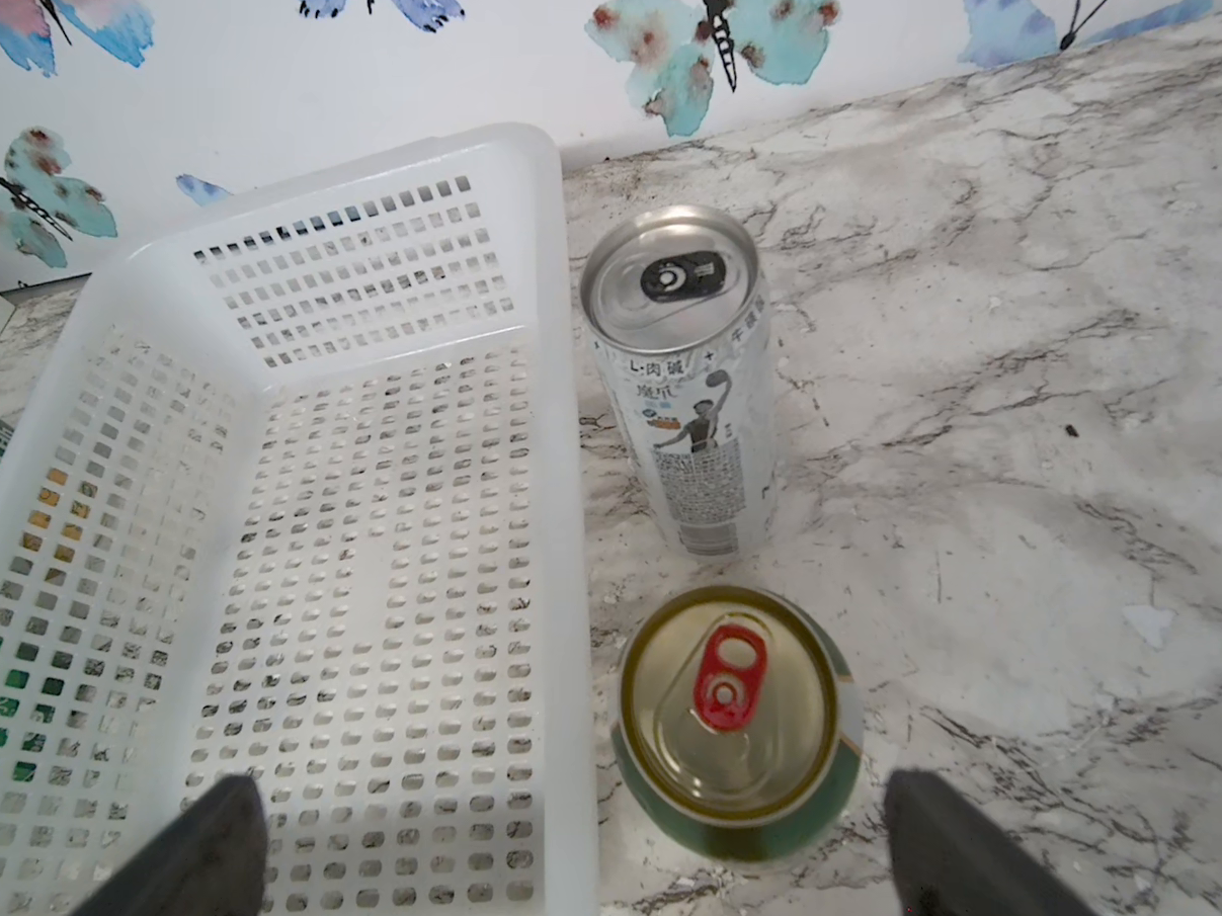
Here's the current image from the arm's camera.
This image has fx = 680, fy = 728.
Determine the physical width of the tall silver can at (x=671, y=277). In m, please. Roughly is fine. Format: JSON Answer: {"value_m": 0.05}
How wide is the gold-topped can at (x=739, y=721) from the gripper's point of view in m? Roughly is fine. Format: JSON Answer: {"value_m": 0.06}
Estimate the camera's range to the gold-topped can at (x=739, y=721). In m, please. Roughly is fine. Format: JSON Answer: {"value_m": 0.16}
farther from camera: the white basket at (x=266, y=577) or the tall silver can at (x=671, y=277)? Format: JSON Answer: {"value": "white basket"}
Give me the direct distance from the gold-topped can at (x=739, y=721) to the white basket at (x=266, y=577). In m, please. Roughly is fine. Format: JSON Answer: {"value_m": 0.28}
